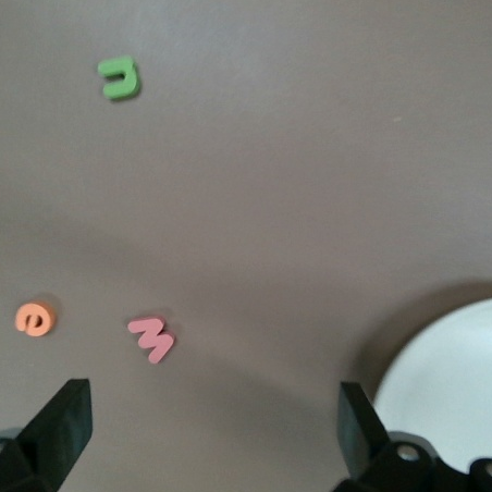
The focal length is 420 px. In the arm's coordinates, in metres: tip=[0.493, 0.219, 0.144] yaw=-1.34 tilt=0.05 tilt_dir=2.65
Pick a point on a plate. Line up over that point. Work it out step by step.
Plate: at (491, 381)
Spot straight below the gripper: (236, 290)
Error right in the picture: about 0.188 m
Error up in the picture: about -0.070 m
Picture right, in the arm's axes = (cos(yaw), sin(yaw)) = (cos(-1.34), sin(-1.34)) = (0.229, -0.973)
Picture up, in the arm's axes = (-sin(yaw), cos(yaw)) = (0.973, 0.229)
Move = error right * picture right + error up * picture up = 0.188 * (0.229, -0.973) + (-0.070) * (0.973, 0.229) = (-0.025, -0.199) m
New position = tip + move = (0.493, 0.219) + (-0.025, -0.199) = (0.468, 0.020) m
Length of the move = sqrt((-0.025)^2 + (-0.199)^2) = 0.201 m
Lined up before moving (within 0.02 m)? 0.201 >= 0.02, so no
